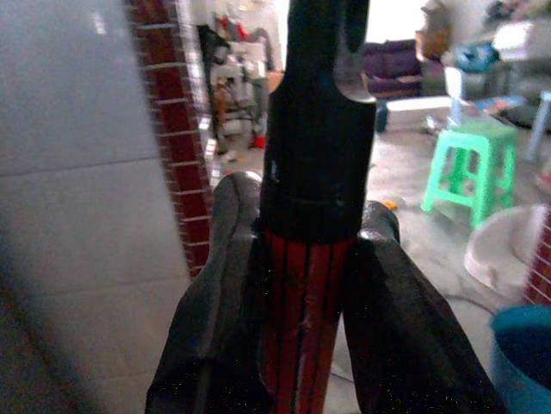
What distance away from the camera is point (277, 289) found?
0.261 ft

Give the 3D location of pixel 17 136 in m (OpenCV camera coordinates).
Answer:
(-0.375, -0.099, 0.502)

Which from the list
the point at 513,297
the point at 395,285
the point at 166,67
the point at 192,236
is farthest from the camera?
the point at 513,297

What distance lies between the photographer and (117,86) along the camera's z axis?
482mm

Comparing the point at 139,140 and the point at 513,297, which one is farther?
the point at 513,297

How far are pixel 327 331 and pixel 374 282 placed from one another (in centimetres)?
2.6

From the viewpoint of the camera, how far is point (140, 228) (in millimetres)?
585

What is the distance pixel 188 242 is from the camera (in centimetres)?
60.2

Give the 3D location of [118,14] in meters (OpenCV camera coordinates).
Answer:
(-0.203, -0.243, 0.443)

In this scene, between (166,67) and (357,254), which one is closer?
(357,254)

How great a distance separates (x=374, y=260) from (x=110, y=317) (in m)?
0.71

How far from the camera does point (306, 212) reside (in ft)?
0.23

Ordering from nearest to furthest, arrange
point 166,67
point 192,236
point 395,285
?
point 395,285, point 166,67, point 192,236

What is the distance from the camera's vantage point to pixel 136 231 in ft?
1.93

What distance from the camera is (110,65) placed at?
47.0cm

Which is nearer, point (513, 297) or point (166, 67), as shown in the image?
point (166, 67)

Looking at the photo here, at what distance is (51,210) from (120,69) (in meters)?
0.26

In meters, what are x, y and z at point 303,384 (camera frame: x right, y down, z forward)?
(0.007, 0.047, 0.093)

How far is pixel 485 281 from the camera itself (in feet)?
3.98

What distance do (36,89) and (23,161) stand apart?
0.11 metres

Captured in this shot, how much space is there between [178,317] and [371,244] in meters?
0.04

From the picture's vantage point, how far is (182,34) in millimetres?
458

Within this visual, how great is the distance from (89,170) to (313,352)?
544 millimetres
